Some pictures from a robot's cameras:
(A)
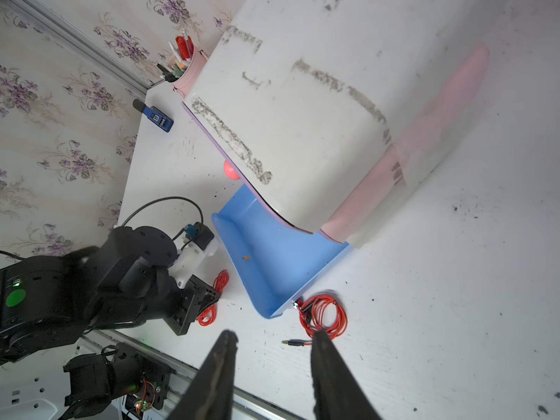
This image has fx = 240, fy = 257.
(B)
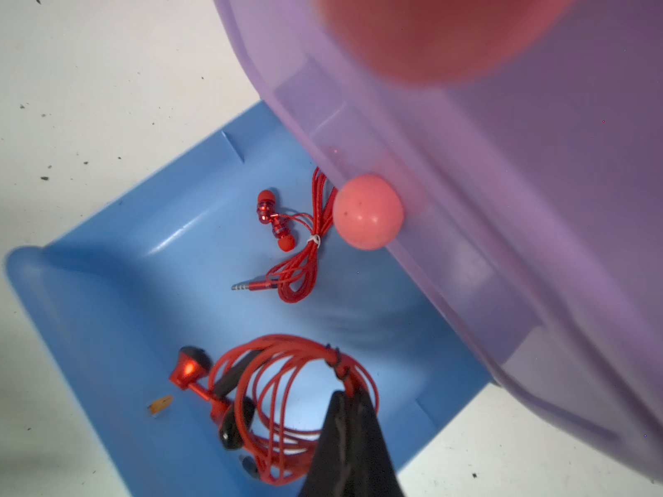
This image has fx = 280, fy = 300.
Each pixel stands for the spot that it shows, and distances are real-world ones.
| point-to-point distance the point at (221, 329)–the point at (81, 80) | 0.216 meters |
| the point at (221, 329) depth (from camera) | 0.193 meters |
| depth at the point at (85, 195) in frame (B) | 0.211 meters |
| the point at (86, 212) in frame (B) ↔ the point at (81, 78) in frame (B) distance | 0.105 meters |
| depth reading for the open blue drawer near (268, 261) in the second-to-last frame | 0.408 meters |
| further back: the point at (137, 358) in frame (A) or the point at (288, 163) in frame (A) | the point at (137, 358) in frame (A) |
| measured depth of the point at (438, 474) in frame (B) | 0.180 meters |
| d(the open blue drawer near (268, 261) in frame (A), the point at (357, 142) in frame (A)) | 0.301 meters |
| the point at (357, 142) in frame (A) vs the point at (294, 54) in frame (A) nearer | the point at (357, 142) in frame (A) |
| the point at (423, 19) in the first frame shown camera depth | 0.133 meters |
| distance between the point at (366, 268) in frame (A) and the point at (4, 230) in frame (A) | 0.808 meters |
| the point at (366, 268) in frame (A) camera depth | 0.334 meters |
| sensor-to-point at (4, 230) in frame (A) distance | 0.531 meters |
